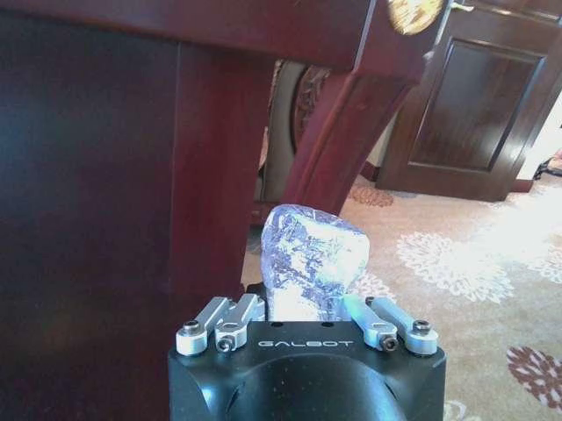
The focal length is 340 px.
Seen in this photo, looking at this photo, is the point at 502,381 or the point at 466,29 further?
the point at 466,29

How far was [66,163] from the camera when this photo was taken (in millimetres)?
631

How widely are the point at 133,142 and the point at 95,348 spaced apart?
0.409m

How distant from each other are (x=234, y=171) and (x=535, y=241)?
1662 mm

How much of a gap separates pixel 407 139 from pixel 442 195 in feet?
1.415

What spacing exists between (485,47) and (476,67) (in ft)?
0.301

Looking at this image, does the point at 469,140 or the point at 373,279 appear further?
the point at 469,140

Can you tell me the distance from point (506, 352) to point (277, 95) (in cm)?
97.9

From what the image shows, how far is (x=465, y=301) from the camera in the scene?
1141mm

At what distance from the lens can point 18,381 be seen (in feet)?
1.926

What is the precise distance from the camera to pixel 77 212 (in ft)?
2.219

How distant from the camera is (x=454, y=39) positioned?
63.20 inches

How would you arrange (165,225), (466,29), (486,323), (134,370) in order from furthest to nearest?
(466,29) → (486,323) → (165,225) → (134,370)

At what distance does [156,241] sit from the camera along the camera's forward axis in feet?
2.492

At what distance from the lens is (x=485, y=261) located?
55.28 inches

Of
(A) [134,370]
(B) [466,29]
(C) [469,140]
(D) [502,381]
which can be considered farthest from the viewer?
(C) [469,140]

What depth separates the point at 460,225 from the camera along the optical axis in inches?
65.87

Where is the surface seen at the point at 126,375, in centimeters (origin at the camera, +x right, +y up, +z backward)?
(-28.1, -30.4, -63.1)

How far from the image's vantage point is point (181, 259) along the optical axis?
31.49 inches

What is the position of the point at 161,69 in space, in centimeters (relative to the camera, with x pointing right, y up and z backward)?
(-20.7, 25.4, -60.7)

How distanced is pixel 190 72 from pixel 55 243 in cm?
43.5

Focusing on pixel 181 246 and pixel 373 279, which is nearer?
pixel 181 246

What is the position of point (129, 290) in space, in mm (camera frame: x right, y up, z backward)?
(-342, -182, -790)
